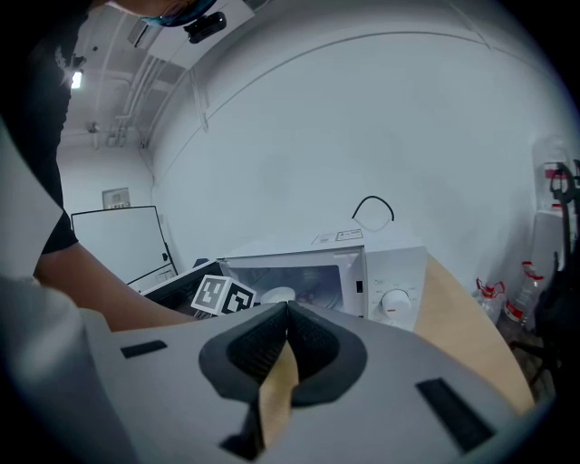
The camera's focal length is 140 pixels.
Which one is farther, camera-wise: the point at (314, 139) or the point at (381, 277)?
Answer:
The point at (314, 139)
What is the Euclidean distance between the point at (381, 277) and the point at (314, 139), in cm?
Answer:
73.9 cm
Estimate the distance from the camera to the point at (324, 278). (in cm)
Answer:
46.8 cm
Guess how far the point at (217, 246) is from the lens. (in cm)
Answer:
117.8 cm
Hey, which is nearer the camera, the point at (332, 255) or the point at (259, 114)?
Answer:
The point at (332, 255)
